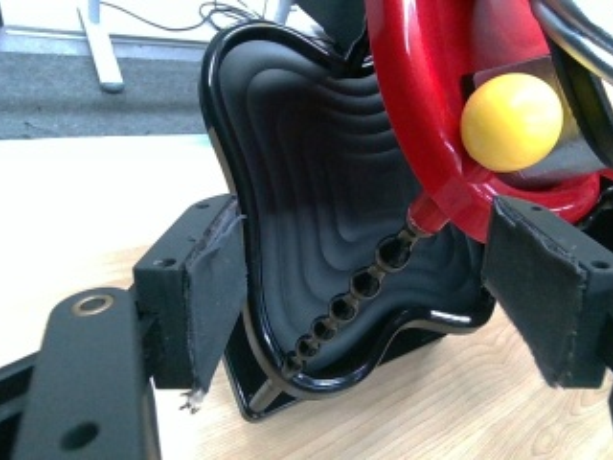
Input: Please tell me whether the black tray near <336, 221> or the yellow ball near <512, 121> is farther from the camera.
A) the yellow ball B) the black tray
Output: B
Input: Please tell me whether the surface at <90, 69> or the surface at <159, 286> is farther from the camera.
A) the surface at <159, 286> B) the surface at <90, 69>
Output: B
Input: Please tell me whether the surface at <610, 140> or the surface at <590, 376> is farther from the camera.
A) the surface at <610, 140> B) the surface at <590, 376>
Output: A
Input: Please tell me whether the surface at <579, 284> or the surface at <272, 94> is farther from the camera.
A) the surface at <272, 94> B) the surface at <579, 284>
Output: A
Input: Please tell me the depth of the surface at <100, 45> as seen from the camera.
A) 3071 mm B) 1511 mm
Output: B
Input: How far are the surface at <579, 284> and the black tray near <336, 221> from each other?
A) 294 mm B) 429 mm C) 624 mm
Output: A
